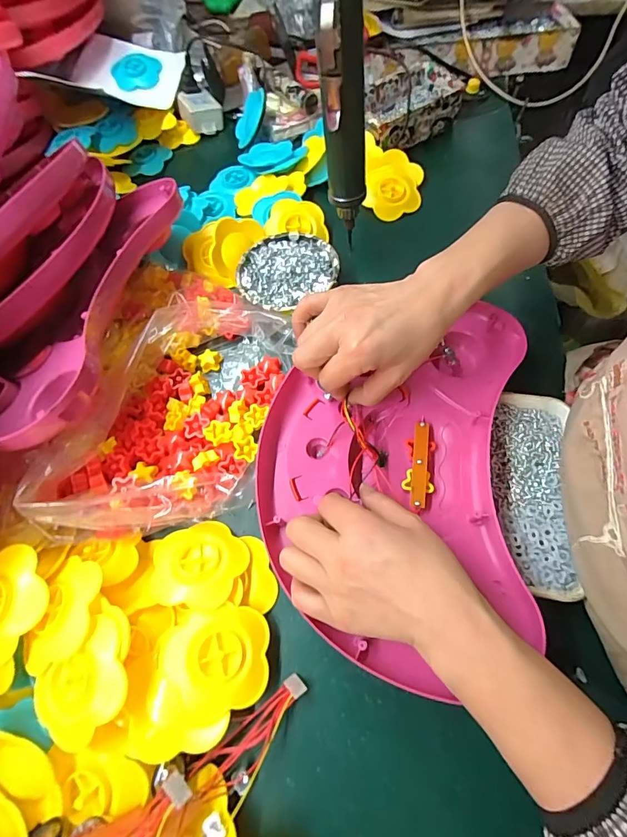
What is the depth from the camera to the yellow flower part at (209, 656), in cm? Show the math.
Edges: (216, 610), (215, 720)
True size parallel to the image plane ≈ 8.5 cm
Size in the image = √((216 - 215)² + (720 - 610)²) = 110 px
Focal length ≈ 400 px
Depth = focal length × true size / size in the image = 400 × 8.5 / 110 = 30.9 cm
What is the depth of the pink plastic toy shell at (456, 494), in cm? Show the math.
Edges: (456, 320), (454, 704)
True size parallel to the image plane ≈ 33.7 cm
Size in the image = √((456 - 454)² + (704 - 320)²) = 384 px
Depth = focal length × true size / size in the image = 400 × 33.7 / 384 = 35.1 cm
